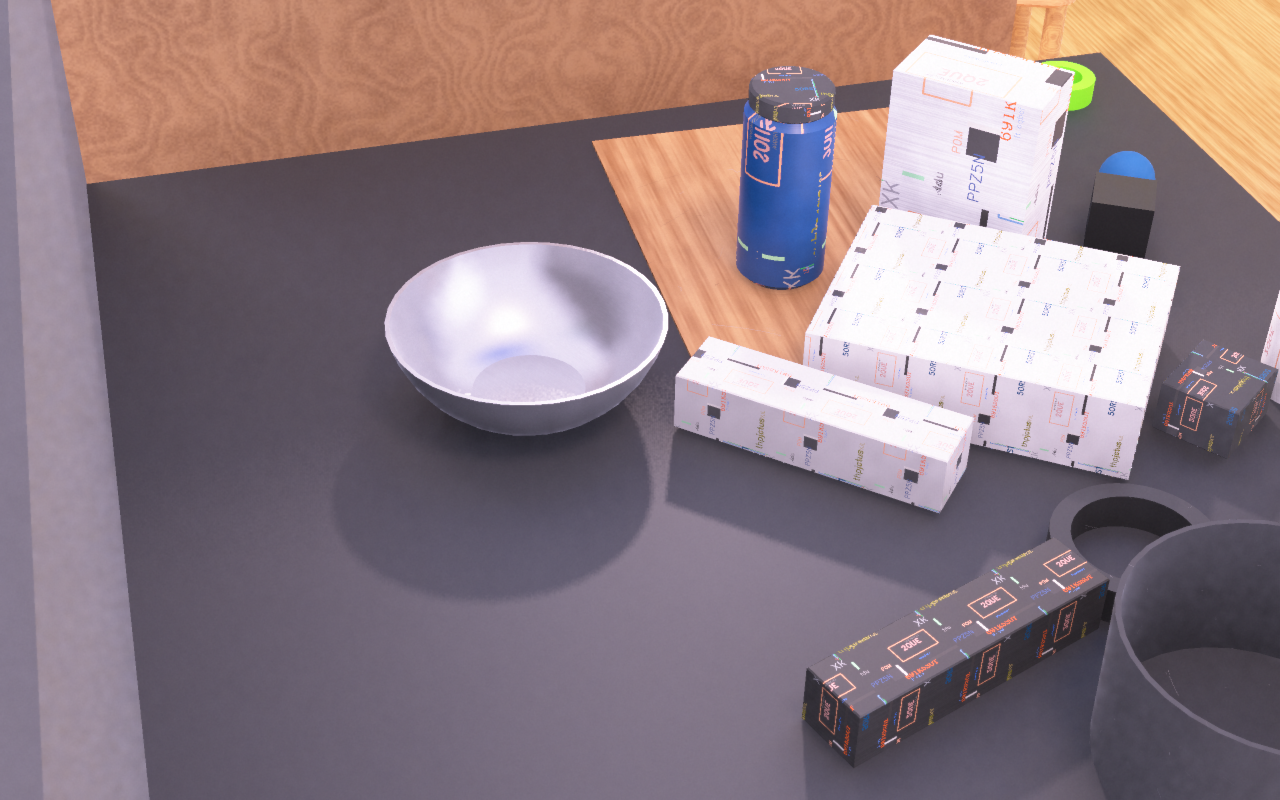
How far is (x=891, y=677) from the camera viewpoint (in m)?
0.963

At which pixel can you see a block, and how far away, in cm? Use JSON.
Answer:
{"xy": [1120, 214], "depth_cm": 133.5}

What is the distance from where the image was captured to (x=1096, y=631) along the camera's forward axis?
1048mm

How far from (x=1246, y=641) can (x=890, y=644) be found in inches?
8.30

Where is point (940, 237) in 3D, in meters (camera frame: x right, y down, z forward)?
(0.207, -0.112, 1.263)

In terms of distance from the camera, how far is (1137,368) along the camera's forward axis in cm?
114.6

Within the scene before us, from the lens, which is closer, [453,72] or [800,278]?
[800,278]

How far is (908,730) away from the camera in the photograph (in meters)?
0.978

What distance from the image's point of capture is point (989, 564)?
1.092 meters

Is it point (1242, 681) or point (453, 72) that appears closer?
point (1242, 681)

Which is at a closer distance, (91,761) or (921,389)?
(91,761)

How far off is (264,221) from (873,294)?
47.4 centimetres

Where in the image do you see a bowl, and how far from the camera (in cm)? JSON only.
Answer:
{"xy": [526, 335], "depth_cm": 125.4}

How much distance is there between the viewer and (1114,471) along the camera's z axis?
1150 millimetres

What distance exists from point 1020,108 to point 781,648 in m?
0.423

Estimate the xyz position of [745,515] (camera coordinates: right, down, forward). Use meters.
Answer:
(0.065, 0.071, 1.124)

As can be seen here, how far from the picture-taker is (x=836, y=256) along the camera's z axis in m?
1.350

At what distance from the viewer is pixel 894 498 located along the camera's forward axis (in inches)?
44.61

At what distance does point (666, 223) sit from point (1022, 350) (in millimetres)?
331
